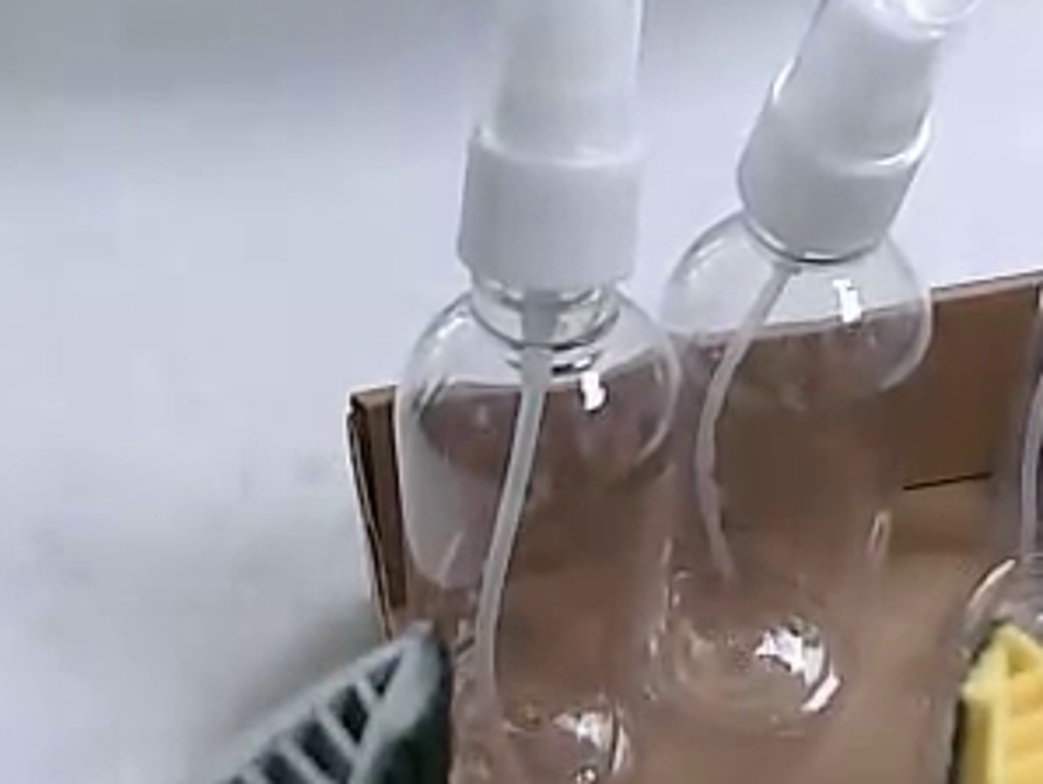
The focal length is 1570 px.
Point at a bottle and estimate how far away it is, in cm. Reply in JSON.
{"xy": [540, 386], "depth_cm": 21.4}
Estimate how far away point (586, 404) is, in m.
0.217
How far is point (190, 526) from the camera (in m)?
0.333
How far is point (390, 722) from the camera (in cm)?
10.7
